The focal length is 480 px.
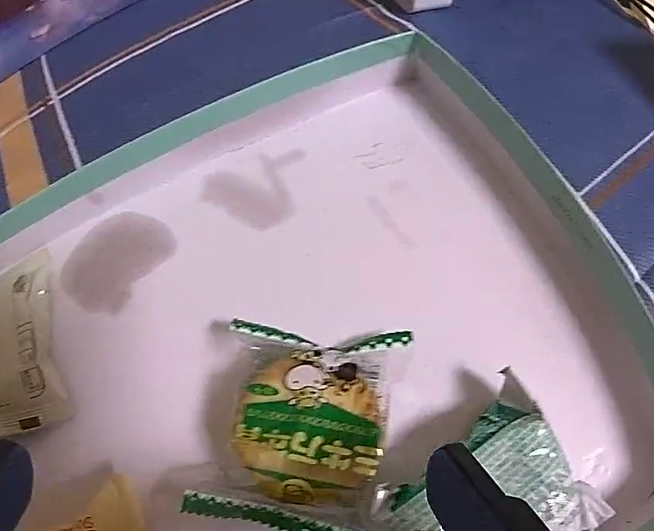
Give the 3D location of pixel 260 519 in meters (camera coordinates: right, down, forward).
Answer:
(-0.018, 0.079, 0.132)

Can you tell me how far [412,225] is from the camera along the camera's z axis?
7.83 inches

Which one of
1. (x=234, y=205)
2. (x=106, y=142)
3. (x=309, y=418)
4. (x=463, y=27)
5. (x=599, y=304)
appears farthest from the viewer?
(x=463, y=27)

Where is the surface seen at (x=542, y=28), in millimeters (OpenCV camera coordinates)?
(147, -152, 259)

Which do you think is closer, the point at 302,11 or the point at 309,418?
the point at 309,418

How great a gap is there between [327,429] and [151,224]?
123 millimetres

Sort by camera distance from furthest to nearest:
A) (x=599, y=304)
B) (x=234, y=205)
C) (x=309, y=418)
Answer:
(x=234, y=205) → (x=599, y=304) → (x=309, y=418)

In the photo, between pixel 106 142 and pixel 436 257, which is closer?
pixel 436 257

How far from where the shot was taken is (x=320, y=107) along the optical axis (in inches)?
8.78

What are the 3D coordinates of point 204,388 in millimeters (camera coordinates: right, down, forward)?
(-46, 47, 173)

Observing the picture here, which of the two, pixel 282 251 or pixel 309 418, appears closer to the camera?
pixel 309 418

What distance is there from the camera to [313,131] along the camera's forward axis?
0.22 meters

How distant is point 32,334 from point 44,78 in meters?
0.20

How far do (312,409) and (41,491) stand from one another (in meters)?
0.12

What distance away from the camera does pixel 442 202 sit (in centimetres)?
20.3

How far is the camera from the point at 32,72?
27.1cm

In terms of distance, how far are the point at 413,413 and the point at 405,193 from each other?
9.3 centimetres

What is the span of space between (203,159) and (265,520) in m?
0.16

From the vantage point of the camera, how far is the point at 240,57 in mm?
253

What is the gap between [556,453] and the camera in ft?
0.43

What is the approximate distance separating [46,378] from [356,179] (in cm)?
15.7

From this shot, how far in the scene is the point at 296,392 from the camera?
0.494 ft

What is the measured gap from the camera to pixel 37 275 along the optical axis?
0.19 meters
